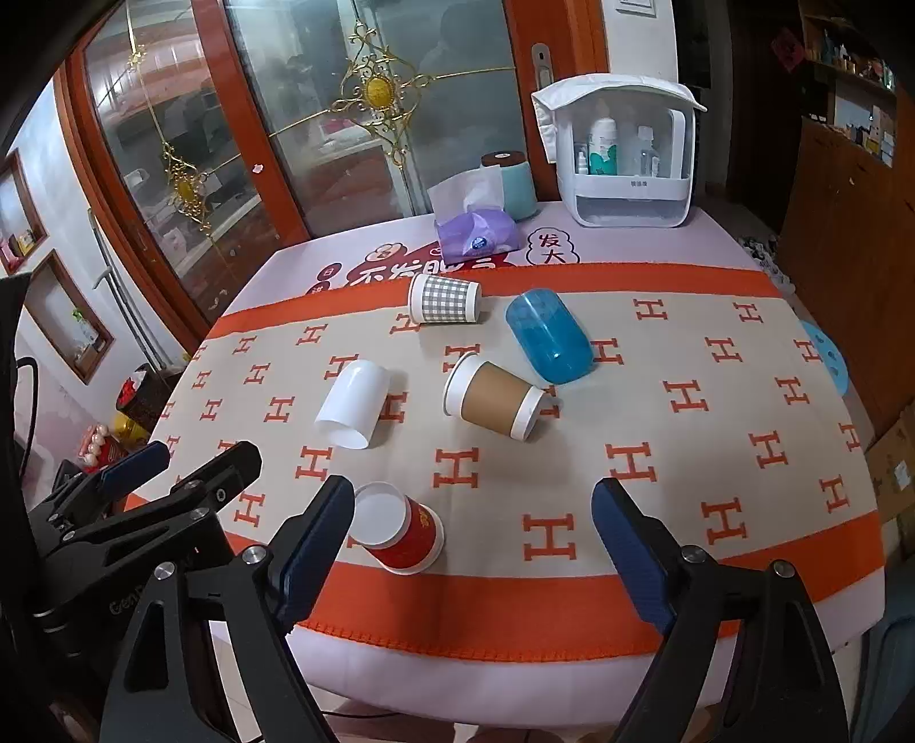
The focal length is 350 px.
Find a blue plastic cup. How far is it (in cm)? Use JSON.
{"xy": [549, 336], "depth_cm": 37.6}
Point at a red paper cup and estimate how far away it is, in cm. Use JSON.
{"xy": [398, 527], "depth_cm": 24.8}
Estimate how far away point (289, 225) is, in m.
0.807
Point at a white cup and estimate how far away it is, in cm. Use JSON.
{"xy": [350, 410], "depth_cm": 35.8}
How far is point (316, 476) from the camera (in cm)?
37.7
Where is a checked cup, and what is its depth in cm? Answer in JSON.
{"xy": [445, 299], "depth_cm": 45.0}
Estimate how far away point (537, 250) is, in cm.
59.0
